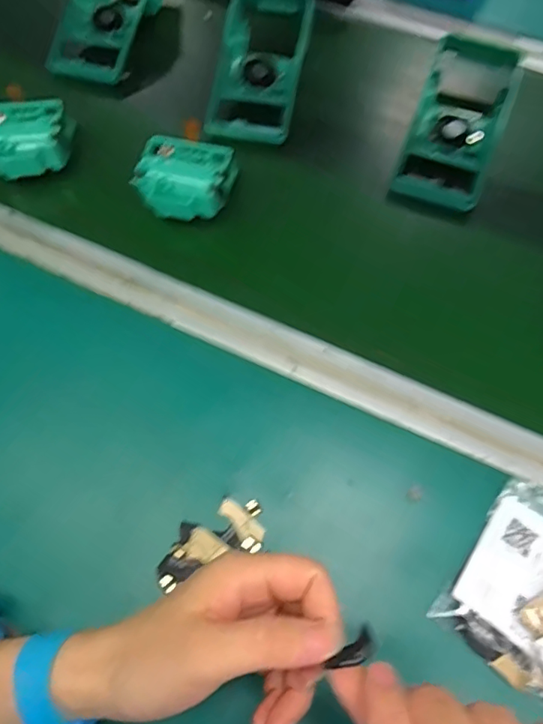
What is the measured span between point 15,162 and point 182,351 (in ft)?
0.872

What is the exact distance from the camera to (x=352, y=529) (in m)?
0.356

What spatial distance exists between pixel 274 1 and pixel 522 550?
57.3 cm

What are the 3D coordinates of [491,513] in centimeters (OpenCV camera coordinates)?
(15.0, 10.4, 34.9)

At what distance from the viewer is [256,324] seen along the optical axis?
1.358ft

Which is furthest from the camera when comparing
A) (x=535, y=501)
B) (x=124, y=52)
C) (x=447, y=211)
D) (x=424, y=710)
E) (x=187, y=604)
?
(x=124, y=52)

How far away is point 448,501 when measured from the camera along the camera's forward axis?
0.355m

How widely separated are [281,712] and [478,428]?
0.231 m

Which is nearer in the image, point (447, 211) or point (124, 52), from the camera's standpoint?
point (447, 211)

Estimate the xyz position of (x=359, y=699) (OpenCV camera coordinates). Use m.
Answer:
(0.036, 0.139, 0.211)

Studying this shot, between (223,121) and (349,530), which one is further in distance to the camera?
(223,121)

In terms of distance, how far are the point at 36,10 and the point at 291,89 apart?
0.577 metres

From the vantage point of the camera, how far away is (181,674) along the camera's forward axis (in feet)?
0.703

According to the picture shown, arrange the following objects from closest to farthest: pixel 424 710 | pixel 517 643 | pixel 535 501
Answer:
pixel 424 710, pixel 517 643, pixel 535 501

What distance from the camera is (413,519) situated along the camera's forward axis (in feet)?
1.160

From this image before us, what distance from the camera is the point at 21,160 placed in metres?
0.450

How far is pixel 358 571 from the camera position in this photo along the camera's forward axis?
34.3 cm

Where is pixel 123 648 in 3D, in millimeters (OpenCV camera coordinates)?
(-69, 134, 240)

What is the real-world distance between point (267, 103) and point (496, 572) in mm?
451

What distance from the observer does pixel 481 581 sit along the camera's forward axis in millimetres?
331

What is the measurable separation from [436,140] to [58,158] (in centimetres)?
34.8

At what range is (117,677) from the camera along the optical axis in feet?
0.761
